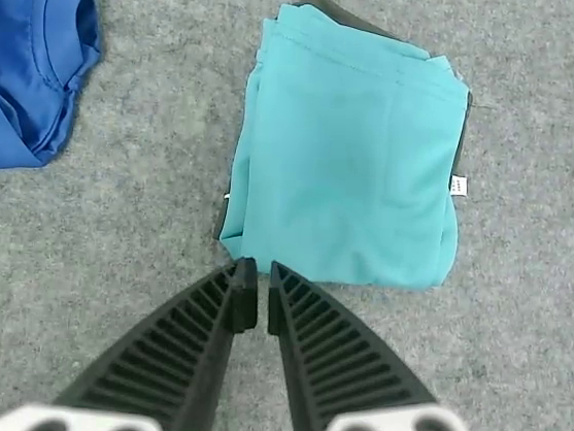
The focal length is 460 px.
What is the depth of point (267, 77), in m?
0.280
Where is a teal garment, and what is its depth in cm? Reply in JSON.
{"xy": [339, 197], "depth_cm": 29.9}
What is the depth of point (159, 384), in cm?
8.7
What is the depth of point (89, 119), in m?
0.292
